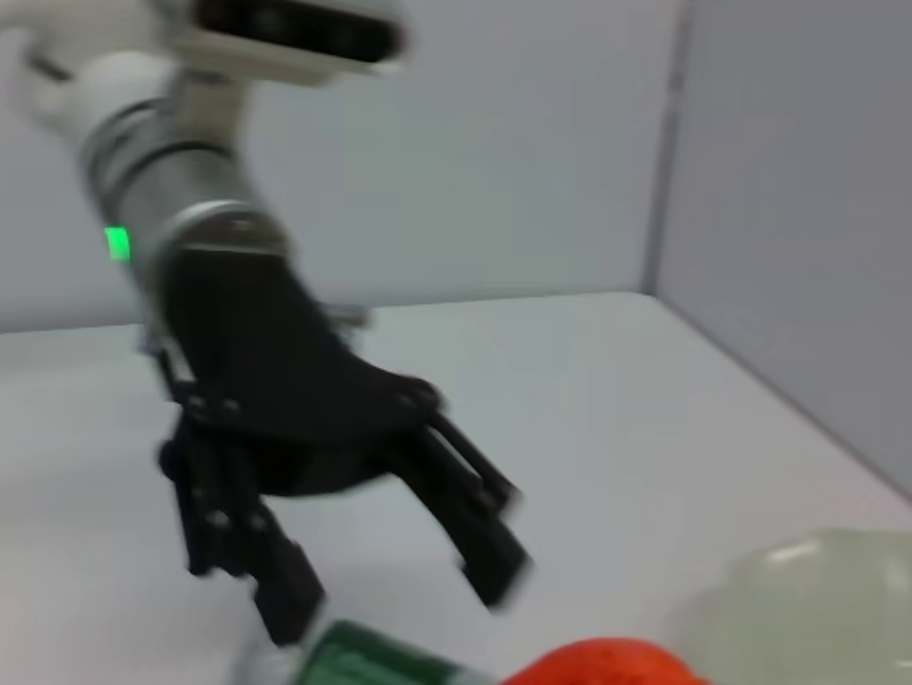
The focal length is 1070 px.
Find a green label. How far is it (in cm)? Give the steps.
Pixel: (356, 669)
Edges: (306, 663), (450, 663)
Span in pixels = 450 - 306 = 144 px
Real span: about 5.3 cm
Distance = focal length * real span / span in pixels = 1070 * 5.3 / 144 = 39.4 cm
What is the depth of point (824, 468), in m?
0.643
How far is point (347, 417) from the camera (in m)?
0.352
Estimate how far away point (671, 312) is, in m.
0.868
